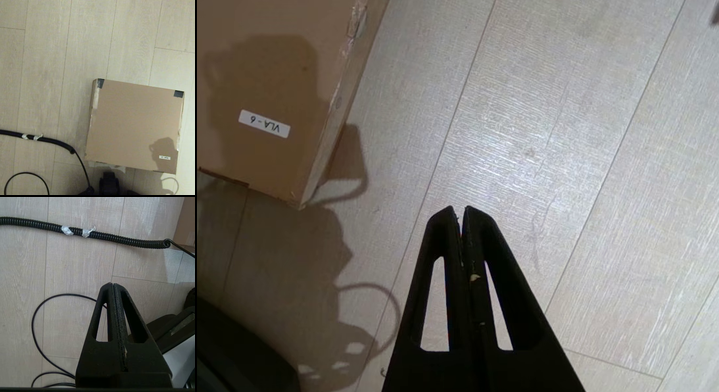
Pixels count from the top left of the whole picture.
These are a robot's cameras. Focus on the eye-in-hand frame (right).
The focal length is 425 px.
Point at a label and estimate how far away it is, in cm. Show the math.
Position in the image: (264, 124)
Opposite edges: (239, 115), (289, 133)
Size in pixels = sqrt((289 - 239)^2 + (133 - 115)^2) = 53 px
True size: about 4.1 cm
Distance from the camera = focal length * true size / size in pixels = 425 * 4.1 / 53 = 32.9 cm
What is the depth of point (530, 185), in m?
0.49
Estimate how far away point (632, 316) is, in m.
0.54
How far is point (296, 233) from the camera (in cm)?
50.6
